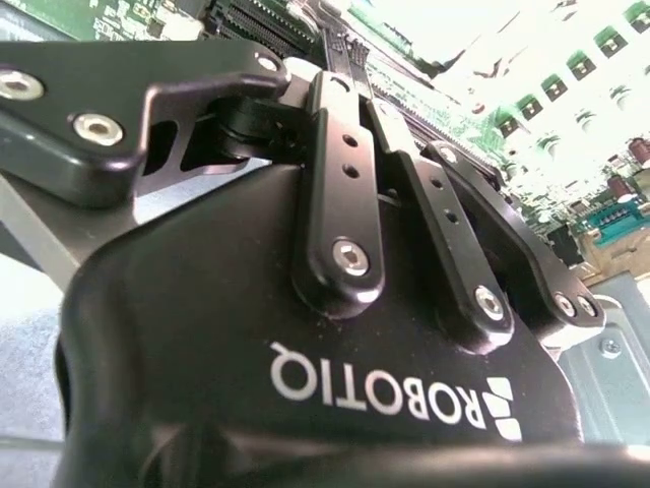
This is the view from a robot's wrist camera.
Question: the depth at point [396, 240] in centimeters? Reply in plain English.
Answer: The distance between the camera and point [396, 240] comes out to 9.5 cm.

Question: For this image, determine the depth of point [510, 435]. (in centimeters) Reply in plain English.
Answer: The distance between the lens and point [510, 435] is 7.0 cm.

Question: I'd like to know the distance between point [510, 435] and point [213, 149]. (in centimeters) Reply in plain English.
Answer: Point [510, 435] and point [213, 149] are 9.8 cm apart.

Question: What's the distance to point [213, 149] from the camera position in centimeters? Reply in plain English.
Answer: Seen from the camera, point [213, 149] lies at a depth of 11.4 cm.

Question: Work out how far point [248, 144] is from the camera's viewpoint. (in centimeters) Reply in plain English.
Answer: The distance between the lens and point [248, 144] is 11.7 cm.

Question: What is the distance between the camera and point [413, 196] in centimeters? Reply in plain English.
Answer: The distance from the camera to point [413, 196] is 10.3 cm.

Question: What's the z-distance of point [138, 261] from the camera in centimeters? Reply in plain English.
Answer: Relative to the camera, point [138, 261] sits at a depth of 6.3 cm.

